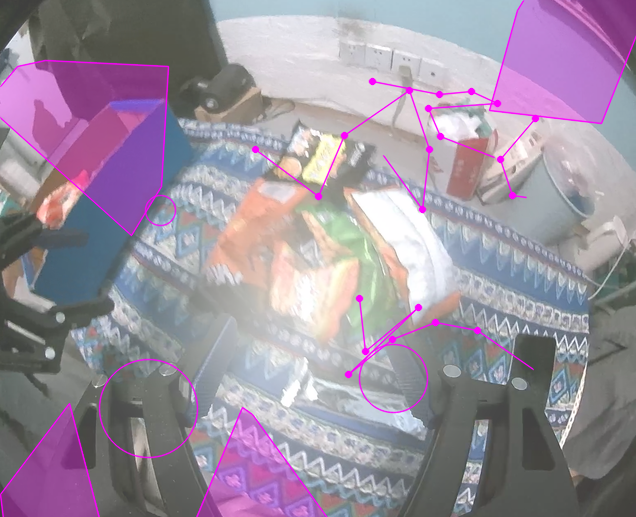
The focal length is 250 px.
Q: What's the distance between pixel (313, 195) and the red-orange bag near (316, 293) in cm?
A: 9.3 cm
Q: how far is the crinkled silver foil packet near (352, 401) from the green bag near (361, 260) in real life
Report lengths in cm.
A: 13.7 cm
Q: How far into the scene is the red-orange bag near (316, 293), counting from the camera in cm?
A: 20.1 cm
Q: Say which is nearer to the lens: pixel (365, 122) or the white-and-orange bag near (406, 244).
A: the white-and-orange bag near (406, 244)
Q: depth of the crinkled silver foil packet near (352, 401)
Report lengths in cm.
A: 21.9 cm
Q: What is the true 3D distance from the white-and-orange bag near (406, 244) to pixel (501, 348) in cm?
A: 17.4 cm
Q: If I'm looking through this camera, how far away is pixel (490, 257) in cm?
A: 24.8 cm
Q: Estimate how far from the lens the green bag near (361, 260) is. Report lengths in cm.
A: 21.2 cm
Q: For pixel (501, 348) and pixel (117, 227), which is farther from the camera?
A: pixel (117, 227)
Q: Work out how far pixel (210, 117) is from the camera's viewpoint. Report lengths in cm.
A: 78.7 cm
